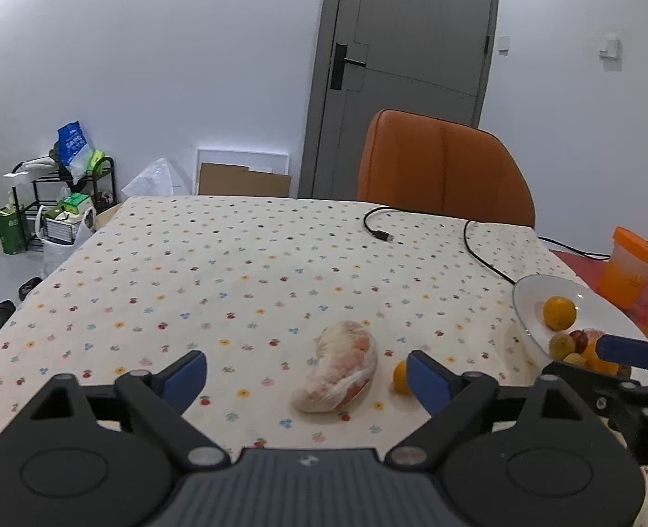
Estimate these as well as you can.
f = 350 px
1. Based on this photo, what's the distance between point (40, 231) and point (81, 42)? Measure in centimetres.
about 100.4 centimetres
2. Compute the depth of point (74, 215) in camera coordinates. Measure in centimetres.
about 125.8 centimetres
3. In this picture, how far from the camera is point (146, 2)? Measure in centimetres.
about 115.3 centimetres
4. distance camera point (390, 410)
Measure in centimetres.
about 21.4 centimetres
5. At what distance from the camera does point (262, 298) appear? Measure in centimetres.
about 30.1 centimetres
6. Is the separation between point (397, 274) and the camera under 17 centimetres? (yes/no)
no
